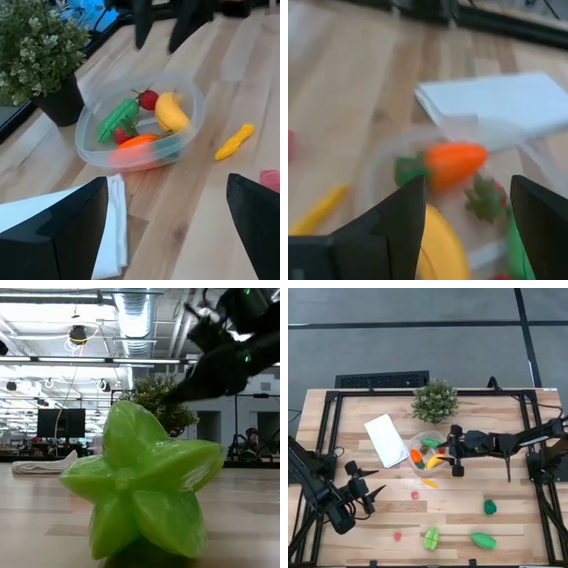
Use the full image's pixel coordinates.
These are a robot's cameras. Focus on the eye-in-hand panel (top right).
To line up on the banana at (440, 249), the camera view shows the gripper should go down.
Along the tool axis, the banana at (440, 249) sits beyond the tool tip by 3 cm.
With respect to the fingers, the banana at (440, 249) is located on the left.
